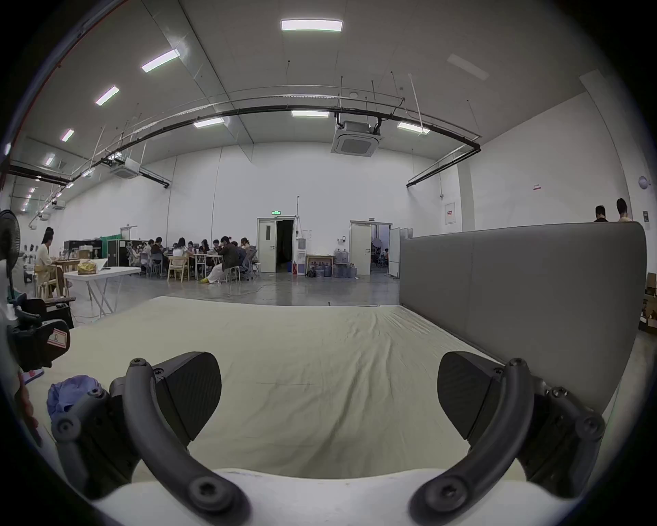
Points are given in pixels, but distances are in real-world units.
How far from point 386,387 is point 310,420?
0.251 meters

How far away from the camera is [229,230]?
692.6cm

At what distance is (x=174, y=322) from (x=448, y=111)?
700.5cm

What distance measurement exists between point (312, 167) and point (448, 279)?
740.1 cm

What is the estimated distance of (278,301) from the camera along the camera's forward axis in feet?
11.289

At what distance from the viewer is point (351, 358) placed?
670 mm

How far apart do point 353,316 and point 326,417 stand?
792mm

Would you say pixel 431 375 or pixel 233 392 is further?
pixel 431 375

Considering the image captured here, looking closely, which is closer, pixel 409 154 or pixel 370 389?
pixel 370 389

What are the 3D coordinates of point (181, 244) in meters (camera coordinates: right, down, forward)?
(-4.064, -0.520, 4.408)

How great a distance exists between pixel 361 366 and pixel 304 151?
8038mm

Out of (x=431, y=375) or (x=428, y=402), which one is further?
(x=431, y=375)

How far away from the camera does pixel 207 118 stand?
284.3cm

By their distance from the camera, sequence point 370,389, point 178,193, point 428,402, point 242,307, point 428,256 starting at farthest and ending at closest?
point 178,193
point 242,307
point 428,256
point 370,389
point 428,402

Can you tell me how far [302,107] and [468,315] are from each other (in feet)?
13.835

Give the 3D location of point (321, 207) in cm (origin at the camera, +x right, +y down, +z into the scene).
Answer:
(-26.4, -212.6, 724.4)

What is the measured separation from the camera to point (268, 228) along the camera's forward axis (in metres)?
7.128

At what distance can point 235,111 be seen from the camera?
2841 mm

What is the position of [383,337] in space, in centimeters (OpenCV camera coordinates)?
(25.7, 34.4, 84.8)

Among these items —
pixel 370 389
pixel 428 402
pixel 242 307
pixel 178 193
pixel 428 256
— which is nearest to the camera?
pixel 428 402

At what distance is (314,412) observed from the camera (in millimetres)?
390

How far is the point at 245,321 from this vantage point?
38.54 inches

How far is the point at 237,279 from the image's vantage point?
16.821ft
